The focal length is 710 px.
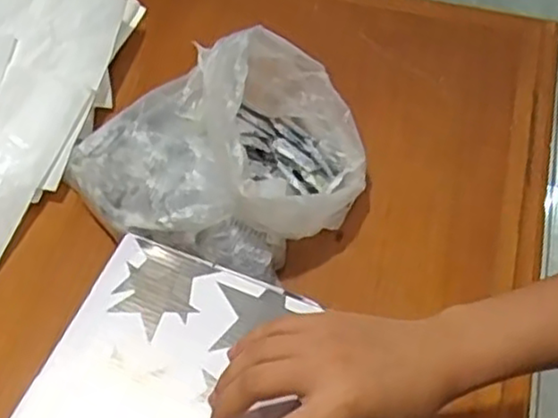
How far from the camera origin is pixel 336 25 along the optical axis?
711 mm

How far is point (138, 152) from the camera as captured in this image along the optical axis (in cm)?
53.4

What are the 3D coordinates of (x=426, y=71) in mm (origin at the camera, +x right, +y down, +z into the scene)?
(141, -131, 680)

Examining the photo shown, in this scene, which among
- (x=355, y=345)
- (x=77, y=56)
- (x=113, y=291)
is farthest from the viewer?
(x=77, y=56)

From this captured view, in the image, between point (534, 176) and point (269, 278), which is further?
point (534, 176)

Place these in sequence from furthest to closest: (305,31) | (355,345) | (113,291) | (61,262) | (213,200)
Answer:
(305,31), (61,262), (213,200), (113,291), (355,345)

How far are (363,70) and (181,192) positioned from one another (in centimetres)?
25.2

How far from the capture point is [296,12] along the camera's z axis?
0.725m

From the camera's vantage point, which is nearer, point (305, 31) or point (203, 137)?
point (203, 137)

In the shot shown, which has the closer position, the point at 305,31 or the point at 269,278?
the point at 269,278

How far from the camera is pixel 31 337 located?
0.531 metres

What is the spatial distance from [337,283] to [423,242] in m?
0.080

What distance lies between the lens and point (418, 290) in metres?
0.571

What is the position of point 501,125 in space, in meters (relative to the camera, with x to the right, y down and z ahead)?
(0.201, -0.076, 0.648)

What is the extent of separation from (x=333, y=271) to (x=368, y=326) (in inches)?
6.62

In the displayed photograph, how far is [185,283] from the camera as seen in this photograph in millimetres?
443

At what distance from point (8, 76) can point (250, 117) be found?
0.230 meters

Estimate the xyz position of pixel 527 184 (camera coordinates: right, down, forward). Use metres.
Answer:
(0.212, -0.021, 0.612)

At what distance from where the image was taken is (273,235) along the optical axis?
1.754 ft

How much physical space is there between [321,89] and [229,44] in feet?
0.298

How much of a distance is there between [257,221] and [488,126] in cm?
25.9

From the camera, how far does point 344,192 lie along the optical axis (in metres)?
0.558

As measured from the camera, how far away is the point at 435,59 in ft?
2.257
